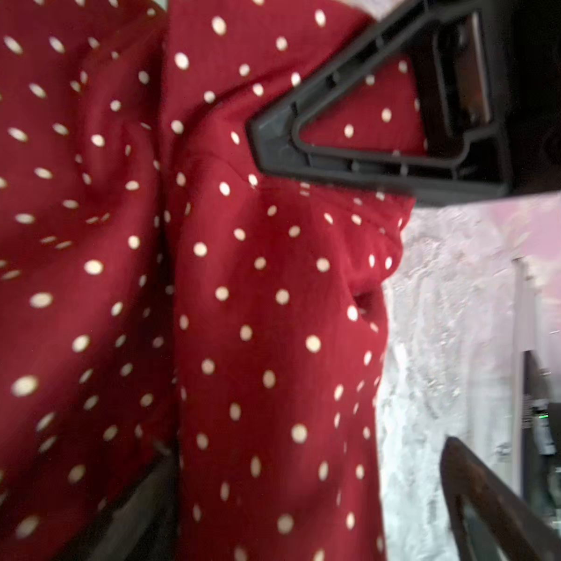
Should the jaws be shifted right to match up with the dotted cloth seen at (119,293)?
no
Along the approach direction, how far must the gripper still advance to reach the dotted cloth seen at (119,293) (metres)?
0.013 m
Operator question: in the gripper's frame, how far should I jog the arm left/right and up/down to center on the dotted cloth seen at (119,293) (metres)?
0.053 m to the left, 0.045 m up
